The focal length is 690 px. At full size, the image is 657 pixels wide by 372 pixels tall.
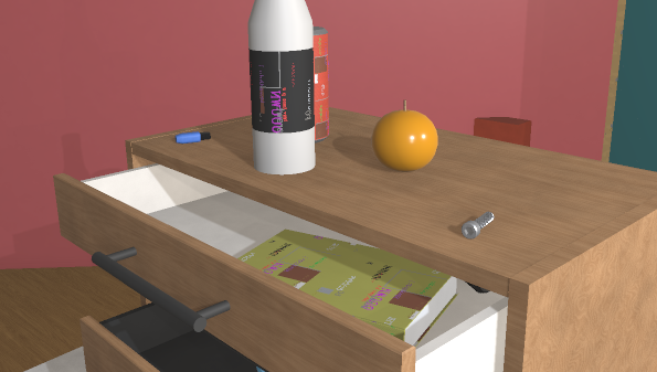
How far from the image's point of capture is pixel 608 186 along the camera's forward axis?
60.2cm

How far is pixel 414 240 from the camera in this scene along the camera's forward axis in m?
0.492

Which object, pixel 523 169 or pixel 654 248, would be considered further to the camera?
pixel 523 169

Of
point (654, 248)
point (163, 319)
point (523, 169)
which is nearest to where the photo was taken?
point (654, 248)

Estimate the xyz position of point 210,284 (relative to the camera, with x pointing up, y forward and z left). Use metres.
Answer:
(-0.074, 0.516, 0.089)

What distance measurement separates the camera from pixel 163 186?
78.7cm

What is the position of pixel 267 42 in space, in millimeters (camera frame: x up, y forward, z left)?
(128, 606, 54)

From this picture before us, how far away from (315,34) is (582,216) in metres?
0.329

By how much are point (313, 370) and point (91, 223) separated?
12.42 inches

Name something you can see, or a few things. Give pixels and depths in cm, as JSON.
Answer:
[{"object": "bolt", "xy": [477, 225], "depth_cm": 48.9}, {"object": "bottle", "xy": [281, 57], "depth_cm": 60.9}]

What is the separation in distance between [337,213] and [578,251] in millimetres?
178

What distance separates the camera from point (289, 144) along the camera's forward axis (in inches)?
24.99

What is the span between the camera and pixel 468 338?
43.1 cm

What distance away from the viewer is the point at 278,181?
62.3 centimetres

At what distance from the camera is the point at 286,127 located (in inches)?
24.77

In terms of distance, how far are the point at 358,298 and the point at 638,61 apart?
1658mm

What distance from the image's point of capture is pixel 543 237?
0.494 m

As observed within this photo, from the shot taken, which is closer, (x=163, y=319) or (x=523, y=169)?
(x=523, y=169)
